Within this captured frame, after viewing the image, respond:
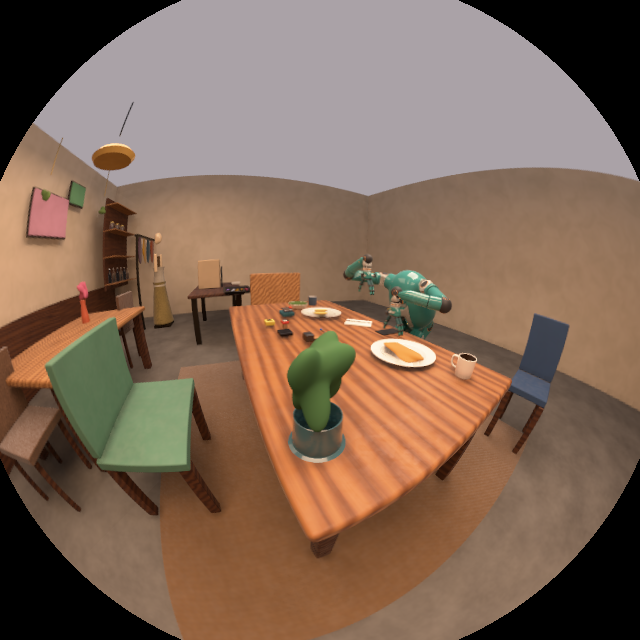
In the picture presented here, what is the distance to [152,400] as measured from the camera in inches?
30.99

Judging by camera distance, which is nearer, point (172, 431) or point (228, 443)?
point (172, 431)

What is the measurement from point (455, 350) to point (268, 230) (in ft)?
15.253

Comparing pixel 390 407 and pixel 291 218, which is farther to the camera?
pixel 291 218

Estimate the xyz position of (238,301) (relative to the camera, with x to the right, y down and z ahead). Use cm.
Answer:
(-112.9, -25.6, 275.5)

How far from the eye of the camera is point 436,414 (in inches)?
20.49

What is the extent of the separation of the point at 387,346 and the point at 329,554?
1.039 meters

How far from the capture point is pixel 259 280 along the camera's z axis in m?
2.279

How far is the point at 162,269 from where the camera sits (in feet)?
10.041

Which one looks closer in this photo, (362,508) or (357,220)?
(362,508)

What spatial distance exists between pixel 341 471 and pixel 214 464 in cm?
104.9

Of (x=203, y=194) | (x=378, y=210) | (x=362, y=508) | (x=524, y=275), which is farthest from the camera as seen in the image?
(x=378, y=210)

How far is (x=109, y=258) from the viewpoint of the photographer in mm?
2405

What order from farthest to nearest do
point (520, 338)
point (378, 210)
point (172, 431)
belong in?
point (378, 210) → point (520, 338) → point (172, 431)

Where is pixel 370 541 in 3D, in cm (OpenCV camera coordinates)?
(23.0, 101.0, 55.2)

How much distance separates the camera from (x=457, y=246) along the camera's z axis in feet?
11.200

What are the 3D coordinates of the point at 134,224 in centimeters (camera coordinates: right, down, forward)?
(-424.4, -218.5, 311.1)

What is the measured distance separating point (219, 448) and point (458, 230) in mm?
4863

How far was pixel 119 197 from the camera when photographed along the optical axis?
8.767ft

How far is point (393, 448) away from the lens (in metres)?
0.417

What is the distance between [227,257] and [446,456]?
199.03 inches

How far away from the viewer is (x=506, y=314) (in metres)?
2.659

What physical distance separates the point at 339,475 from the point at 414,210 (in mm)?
5331
